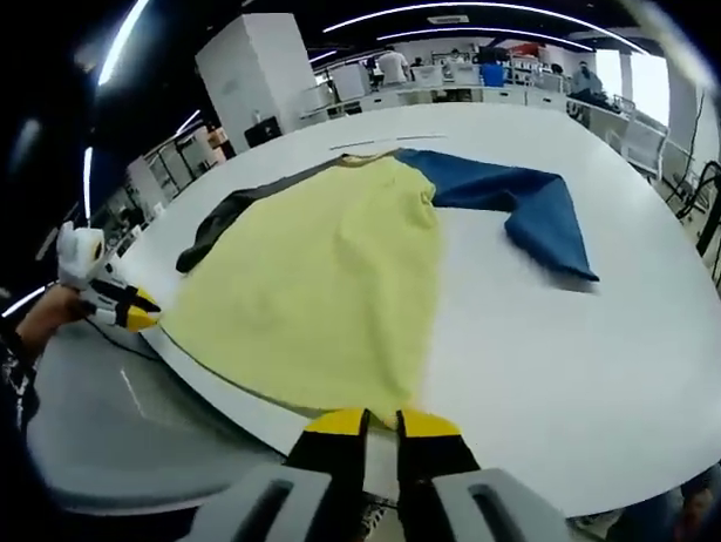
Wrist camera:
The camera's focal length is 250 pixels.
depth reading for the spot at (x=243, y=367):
17.7 centimetres
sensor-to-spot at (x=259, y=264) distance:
27.7 centimetres
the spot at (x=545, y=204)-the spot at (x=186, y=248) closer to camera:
the spot at (x=545, y=204)
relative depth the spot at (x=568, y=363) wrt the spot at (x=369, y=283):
-9.5 centimetres
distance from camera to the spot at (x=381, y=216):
26.5 centimetres
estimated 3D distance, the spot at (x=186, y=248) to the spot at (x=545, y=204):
62.3 centimetres
